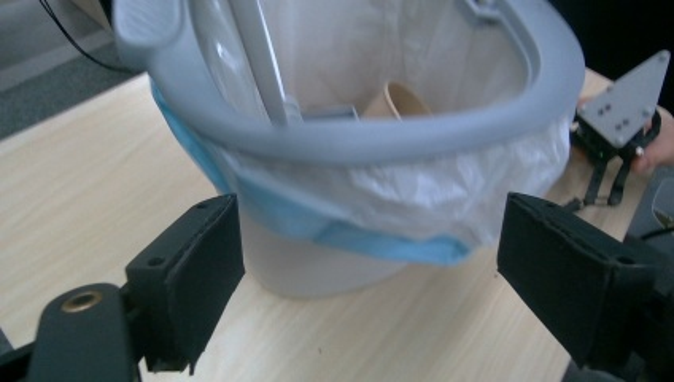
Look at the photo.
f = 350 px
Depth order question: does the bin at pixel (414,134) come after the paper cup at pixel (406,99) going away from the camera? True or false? False.
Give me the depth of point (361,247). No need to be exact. Point (361,247) lies at roughly 19 cm from the camera.
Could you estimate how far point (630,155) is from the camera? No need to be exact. In camera coordinates, point (630,155) has a depth of 35 cm.
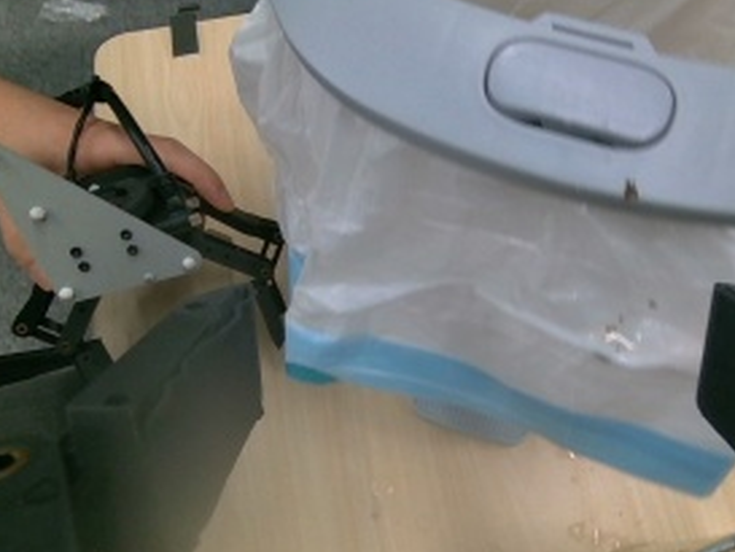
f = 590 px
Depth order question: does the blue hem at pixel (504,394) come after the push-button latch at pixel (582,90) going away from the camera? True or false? True.
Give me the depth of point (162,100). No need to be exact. Point (162,100) lies at roughly 47 cm from the camera.
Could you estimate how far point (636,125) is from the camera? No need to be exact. In camera coordinates, point (636,125) has a depth of 12 cm.
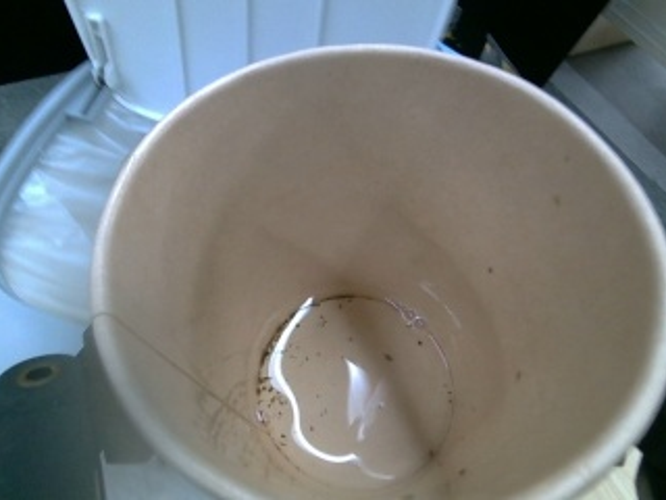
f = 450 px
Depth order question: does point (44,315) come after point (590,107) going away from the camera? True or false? False.
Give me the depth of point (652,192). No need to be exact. Point (652,192) lies at roughly 149 cm from the camera.
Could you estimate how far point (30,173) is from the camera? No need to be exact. In camera coordinates, point (30,173) has a depth of 20 cm.
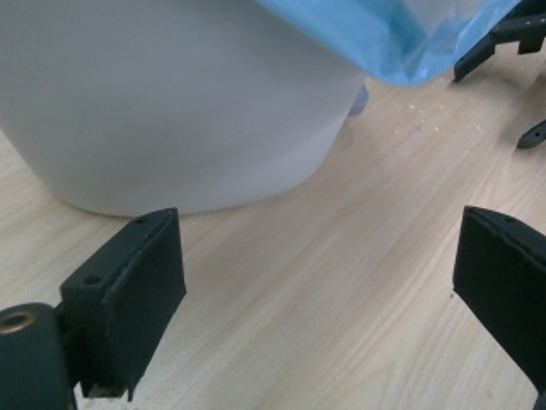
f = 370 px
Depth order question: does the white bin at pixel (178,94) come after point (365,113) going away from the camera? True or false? False.
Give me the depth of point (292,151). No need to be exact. Point (292,151) lies at roughly 19 cm from the camera.
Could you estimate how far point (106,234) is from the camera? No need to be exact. In camera coordinates, point (106,234) has a depth of 21 cm.
